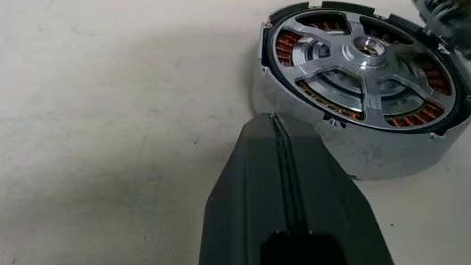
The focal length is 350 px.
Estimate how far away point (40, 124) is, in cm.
14.2
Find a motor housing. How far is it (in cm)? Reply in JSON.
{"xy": [363, 152], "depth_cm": 12.2}
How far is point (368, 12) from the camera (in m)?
0.168
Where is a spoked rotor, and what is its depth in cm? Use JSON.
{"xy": [368, 67], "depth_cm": 13.8}
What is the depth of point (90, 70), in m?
0.166
